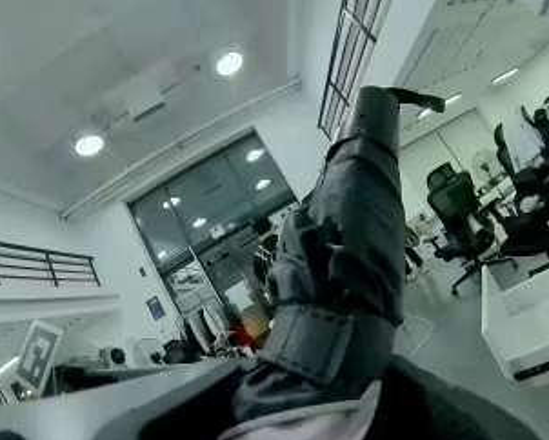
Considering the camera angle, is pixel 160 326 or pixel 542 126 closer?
pixel 542 126

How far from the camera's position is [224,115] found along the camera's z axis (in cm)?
620.6

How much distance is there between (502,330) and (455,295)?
2.197 meters

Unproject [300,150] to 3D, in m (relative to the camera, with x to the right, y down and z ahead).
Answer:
(0.575, -1.591, 6.093)

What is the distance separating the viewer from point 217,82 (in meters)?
5.438

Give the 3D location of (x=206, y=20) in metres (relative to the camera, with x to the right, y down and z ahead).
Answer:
(-1.242, -3.356, 4.098)

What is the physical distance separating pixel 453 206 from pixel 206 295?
505.2cm

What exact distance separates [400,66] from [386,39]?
0.360m

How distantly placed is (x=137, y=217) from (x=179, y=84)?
3.166 meters

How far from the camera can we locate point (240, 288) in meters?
5.764

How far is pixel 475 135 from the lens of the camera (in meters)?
5.743

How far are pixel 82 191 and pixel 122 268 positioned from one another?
2.058 metres

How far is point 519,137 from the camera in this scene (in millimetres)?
1346

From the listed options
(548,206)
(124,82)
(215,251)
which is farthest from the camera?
(215,251)

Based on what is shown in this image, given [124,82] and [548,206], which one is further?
[124,82]

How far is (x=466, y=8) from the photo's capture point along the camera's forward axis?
7.562ft

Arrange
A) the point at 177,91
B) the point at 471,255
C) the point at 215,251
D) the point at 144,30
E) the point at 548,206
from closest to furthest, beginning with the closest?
1. the point at 548,206
2. the point at 471,255
3. the point at 144,30
4. the point at 177,91
5. the point at 215,251

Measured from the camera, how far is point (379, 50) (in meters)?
2.885

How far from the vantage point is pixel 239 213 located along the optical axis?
612.4 centimetres

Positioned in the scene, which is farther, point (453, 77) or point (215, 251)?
point (215, 251)

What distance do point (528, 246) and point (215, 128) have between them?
20.357ft

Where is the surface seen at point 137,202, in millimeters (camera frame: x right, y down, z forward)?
(-3305, -418, 6391)

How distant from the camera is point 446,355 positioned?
152.6 cm
